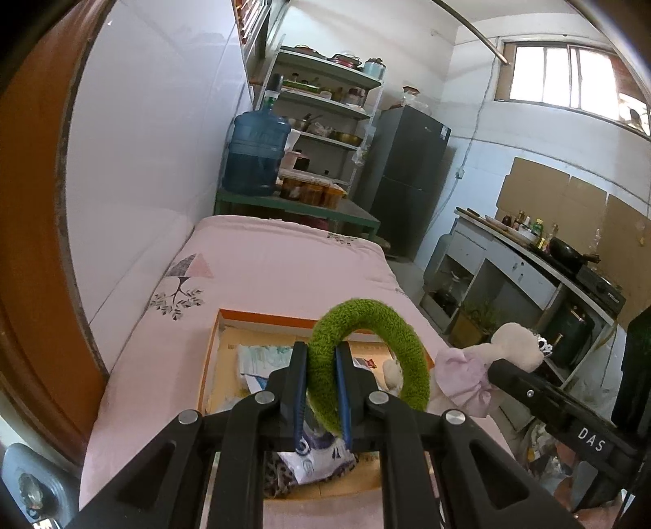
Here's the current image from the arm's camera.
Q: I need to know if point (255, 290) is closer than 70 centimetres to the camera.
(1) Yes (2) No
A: 1
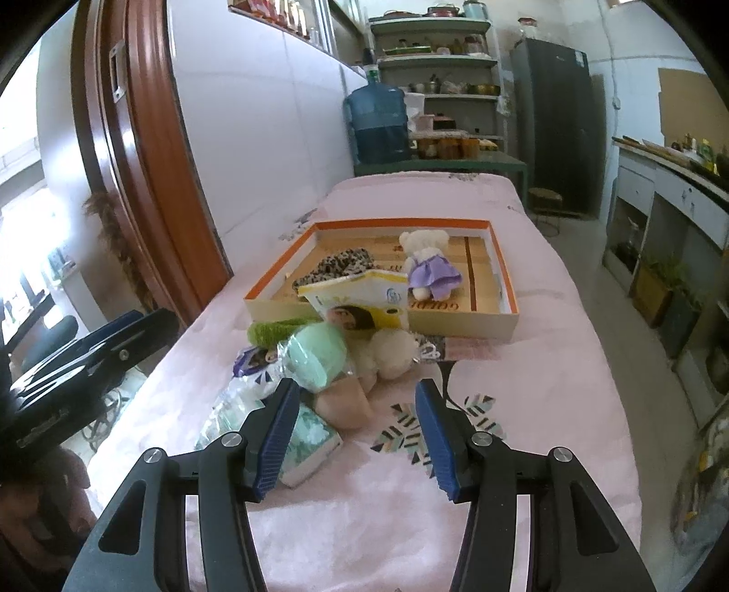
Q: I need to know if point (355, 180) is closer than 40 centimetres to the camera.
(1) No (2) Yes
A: 1
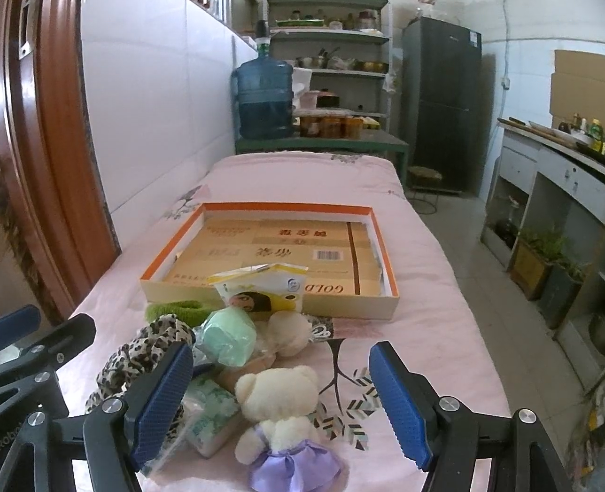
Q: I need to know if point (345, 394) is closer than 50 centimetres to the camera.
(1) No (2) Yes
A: 2
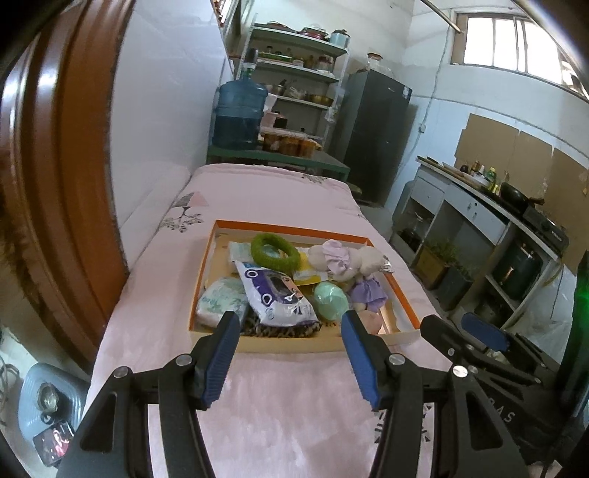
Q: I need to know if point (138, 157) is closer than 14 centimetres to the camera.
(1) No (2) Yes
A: 1
